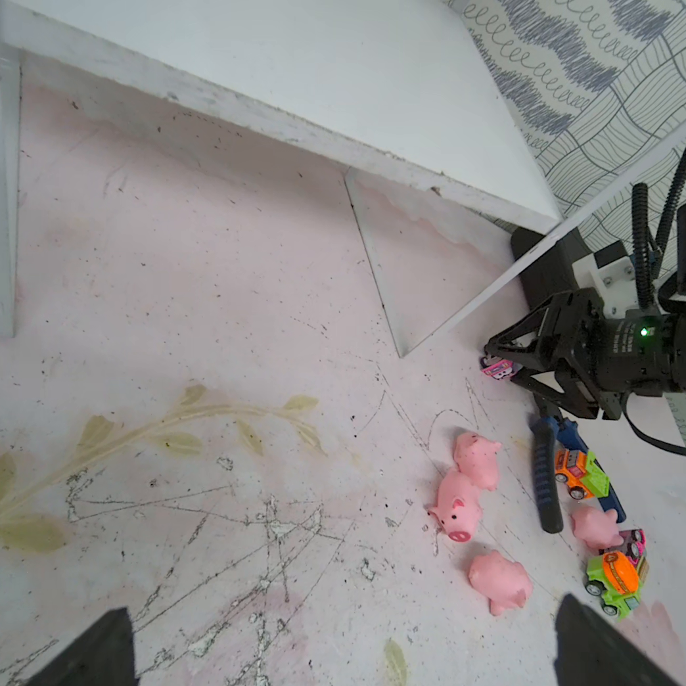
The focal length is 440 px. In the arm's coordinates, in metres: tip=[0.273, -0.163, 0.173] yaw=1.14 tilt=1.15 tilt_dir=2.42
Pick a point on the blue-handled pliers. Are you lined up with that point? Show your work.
Blue-handled pliers: pixel (545, 477)
Where the gripper would land if lowered straight down: (168, 673)
Error right in the image ≈ 0.300 m
Error up in the image ≈ 0.148 m
Image right, in the arm's axes = (cos(yaw), sin(yaw)) = (cos(1.14), sin(1.14)) = (0.418, 0.909)
Image up, in the arm's axes = (-sin(yaw), cos(yaw)) = (-0.909, 0.418)
Move = error right * image right + error up * image up = 0.300 * (0.418, 0.909) + 0.148 * (-0.909, 0.418) = (-0.009, 0.335) m
New position = tip + move = (0.273, -0.163) + (-0.009, 0.335) = (0.264, 0.172) m
Length of the move = sqrt((-0.009)^2 + 0.335^2) = 0.335 m
Lined up (within 0.02 m)? 0.335 >= 0.02, so no
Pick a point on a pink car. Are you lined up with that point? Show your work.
Pink car: pixel (499, 370)
Where the gripper would land if lowered straight down: (168, 673)
Error right in the image ≈ 0.268 m
Error up in the image ≈ 0.248 m
Image right, in the arm's axes = (cos(yaw), sin(yaw)) = (cos(1.14), sin(1.14)) = (0.418, 0.909)
Image up, in the arm's axes = (-sin(yaw), cos(yaw)) = (-0.909, 0.418)
Move = error right * image right + error up * image up = 0.268 * (0.418, 0.909) + 0.248 * (-0.909, 0.418) = (-0.113, 0.347) m
New position = tip + move = (0.273, -0.163) + (-0.113, 0.347) = (0.160, 0.184) m
Length of the move = sqrt((-0.113)^2 + 0.347^2) = 0.365 m
Lined up (within 0.02 m)? 0.365 >= 0.02, so no
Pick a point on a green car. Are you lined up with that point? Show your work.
Green car: pixel (614, 586)
Where the gripper would land if lowered straight down: (168, 673)
Error right in the image ≈ 0.352 m
Error up in the image ≈ 0.064 m
Image right, in the arm's axes = (cos(yaw), sin(yaw)) = (cos(1.14), sin(1.14)) = (0.418, 0.909)
Image up, in the arm's axes = (-sin(yaw), cos(yaw)) = (-0.909, 0.418)
Move = error right * image right + error up * image up = 0.352 * (0.418, 0.909) + 0.064 * (-0.909, 0.418) = (0.089, 0.347) m
New position = tip + move = (0.273, -0.163) + (0.089, 0.347) = (0.362, 0.184) m
Length of the move = sqrt(0.089^2 + 0.347^2) = 0.358 m
Lined up (within 0.02 m)? 0.358 >= 0.02, so no
